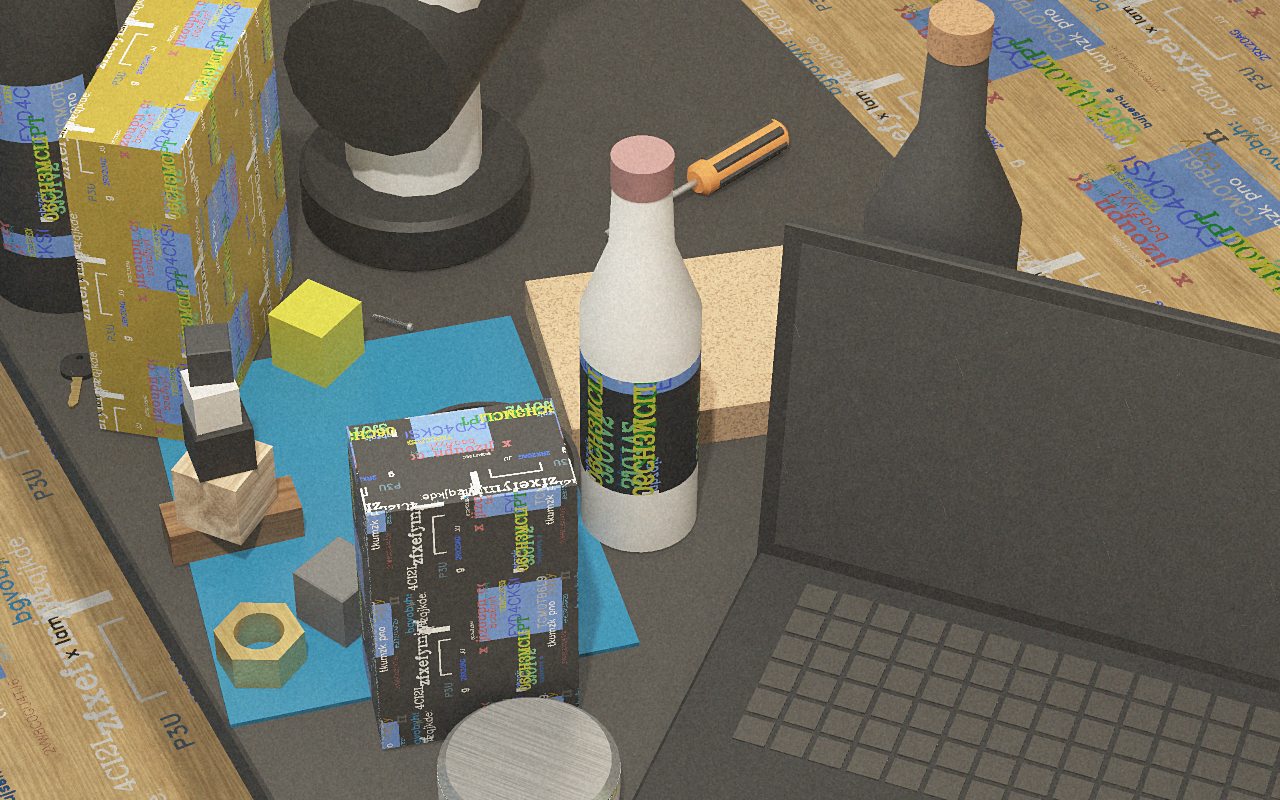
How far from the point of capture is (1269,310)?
2.733 meters

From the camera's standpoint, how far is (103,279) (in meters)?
1.591

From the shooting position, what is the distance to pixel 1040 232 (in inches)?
110.71

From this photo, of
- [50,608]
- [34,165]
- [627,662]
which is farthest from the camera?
[50,608]

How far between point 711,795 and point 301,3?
70.7 centimetres

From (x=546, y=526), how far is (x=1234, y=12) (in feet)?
5.970

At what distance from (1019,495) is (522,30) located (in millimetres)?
578

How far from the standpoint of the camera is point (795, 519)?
1564mm

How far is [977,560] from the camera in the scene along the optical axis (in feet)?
5.040

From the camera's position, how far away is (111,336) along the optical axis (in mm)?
1616

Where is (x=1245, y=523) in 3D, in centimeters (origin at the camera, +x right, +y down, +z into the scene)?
(28.3, 5.8, 146.7)

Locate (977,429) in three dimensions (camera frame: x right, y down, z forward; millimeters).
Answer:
(161, 14, 1493)

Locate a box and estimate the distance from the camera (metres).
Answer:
[464, 564], 1.425 metres

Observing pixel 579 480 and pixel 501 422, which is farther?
pixel 579 480

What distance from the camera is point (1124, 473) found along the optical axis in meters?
1.476

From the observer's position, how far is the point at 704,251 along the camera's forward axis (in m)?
1.784

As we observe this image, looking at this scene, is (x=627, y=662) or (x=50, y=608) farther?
(x=50, y=608)

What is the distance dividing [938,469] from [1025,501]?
0.045 metres
